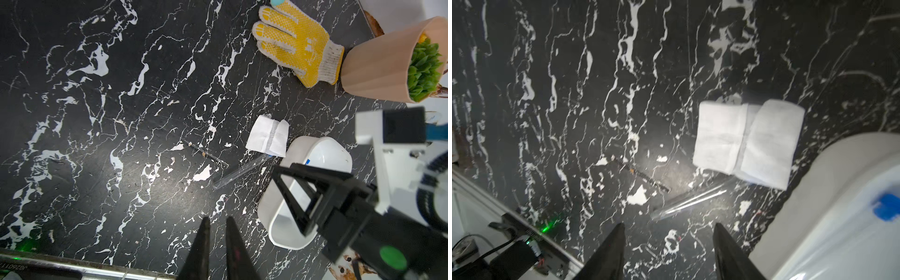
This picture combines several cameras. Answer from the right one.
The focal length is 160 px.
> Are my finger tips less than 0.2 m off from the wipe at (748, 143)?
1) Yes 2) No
1
